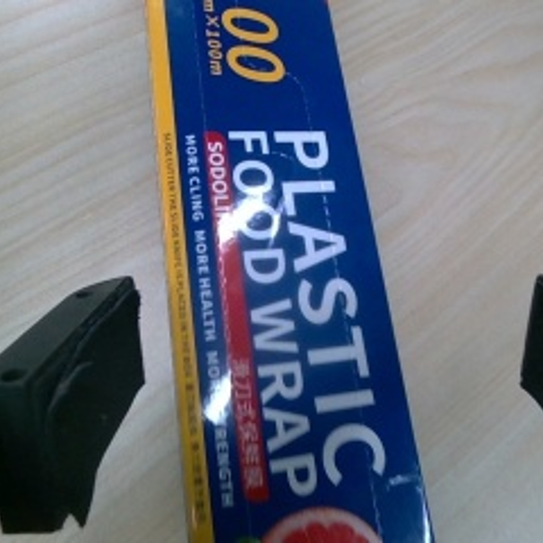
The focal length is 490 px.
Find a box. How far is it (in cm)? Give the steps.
Location: (292, 281)
Edge pixels: (168, 281), (378, 263)
Span in the image = sqrt((378 - 168)**2 + (281 - 263)**2) = 211 px
True span ~ 4.7 cm
Depth = focal length * true span / span in the image = 490 * 4.7 / 211 = 10.9 cm
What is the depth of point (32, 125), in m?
0.166
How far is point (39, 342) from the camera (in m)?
0.072
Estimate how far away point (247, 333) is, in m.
0.104
